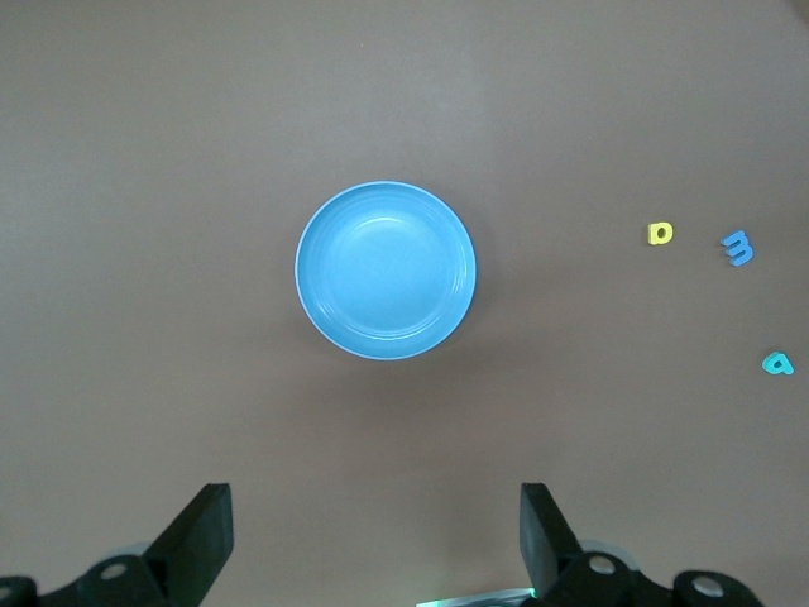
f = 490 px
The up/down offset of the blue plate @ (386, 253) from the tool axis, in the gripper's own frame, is 0.09 m up.
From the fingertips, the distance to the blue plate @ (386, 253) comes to 0.40 m.
